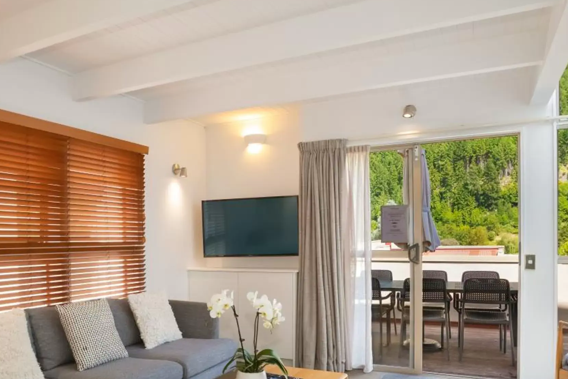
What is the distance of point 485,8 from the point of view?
2896 millimetres

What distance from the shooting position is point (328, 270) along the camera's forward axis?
15.6 feet

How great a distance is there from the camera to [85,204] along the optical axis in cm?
400

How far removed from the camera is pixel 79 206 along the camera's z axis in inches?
155

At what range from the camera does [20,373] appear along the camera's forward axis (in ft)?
8.65

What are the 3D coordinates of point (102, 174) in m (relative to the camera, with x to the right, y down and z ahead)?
(-1.61, -0.12, 4.23)

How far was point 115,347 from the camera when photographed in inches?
132

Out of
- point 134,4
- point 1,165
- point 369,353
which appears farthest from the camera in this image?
point 369,353

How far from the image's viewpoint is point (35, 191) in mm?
3556

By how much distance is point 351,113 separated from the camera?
4.98 m

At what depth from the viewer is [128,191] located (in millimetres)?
4516

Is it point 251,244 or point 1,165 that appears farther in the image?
point 251,244

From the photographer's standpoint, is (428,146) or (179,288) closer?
(179,288)

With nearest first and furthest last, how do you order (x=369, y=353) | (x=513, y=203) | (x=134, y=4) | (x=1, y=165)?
1. (x=134, y=4)
2. (x=1, y=165)
3. (x=369, y=353)
4. (x=513, y=203)

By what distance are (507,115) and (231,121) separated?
8.97 feet

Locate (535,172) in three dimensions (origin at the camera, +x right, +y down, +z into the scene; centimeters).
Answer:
(205, -12, 436)

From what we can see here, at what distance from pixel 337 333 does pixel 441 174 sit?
447cm

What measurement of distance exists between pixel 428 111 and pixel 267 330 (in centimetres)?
257

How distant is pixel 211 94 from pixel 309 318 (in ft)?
7.69

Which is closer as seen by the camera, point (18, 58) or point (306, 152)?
point (18, 58)

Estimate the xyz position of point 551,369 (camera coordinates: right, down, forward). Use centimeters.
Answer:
(220, 152, 422)

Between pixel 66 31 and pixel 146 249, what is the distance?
7.94ft

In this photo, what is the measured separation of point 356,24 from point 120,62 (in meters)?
1.85
